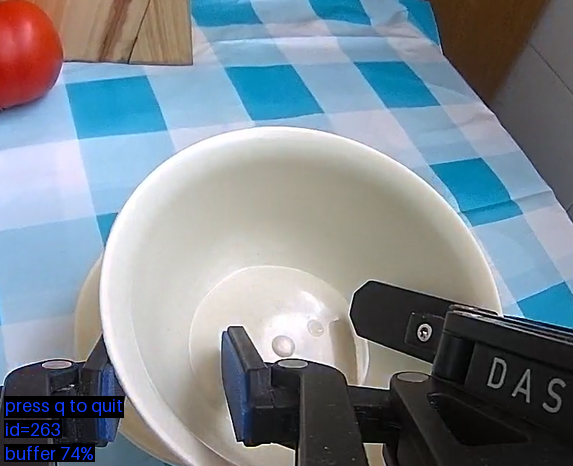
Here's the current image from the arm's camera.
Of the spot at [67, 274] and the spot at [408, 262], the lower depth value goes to the spot at [408, 262].
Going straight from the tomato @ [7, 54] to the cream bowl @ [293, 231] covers 8.1 inches.
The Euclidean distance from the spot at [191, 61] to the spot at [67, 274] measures 7.6 inches.
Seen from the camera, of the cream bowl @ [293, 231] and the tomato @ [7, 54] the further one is the tomato.
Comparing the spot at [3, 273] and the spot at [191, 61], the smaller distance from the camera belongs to the spot at [3, 273].
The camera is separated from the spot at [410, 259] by 6.9 inches.
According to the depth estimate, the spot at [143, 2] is 12.8 inches from the camera.
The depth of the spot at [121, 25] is 13.1 inches.
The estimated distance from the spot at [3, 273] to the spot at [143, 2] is 7.7 inches.
